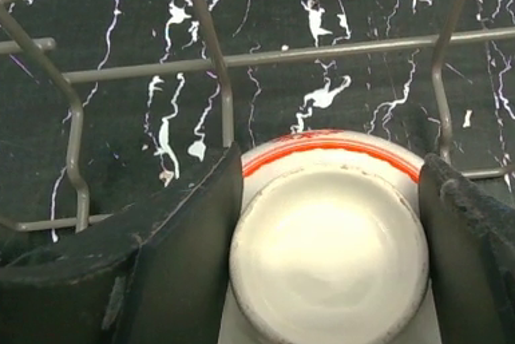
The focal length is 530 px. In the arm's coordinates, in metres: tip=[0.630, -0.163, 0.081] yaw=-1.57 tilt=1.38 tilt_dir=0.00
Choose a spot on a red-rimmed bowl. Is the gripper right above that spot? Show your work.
Red-rimmed bowl: pixel (332, 265)
Where the gripper would land: (327, 167)
Offset right in the image ≈ 0.000 m
Offset up in the image ≈ -0.032 m
Image right, in the arm's axes = (cos(yaw), sin(yaw)) = (cos(-1.57), sin(-1.57)) = (0.001, -1.000)
Image up, in the arm's axes = (-sin(yaw), cos(yaw)) = (1.000, 0.001)
Move = offset right × image right + offset up × image up = 0.000 × (0.001, -1.000) + (-0.032) × (1.000, 0.001) = (-0.032, 0.000) m
Target = tip + move = (0.630, -0.163) + (-0.032, 0.000) = (0.598, -0.163) m
Distance to move = √((-0.032)² + 0.000²) = 0.032 m
Lined up (within 0.02 m)? 0.032 ≥ 0.02, so no
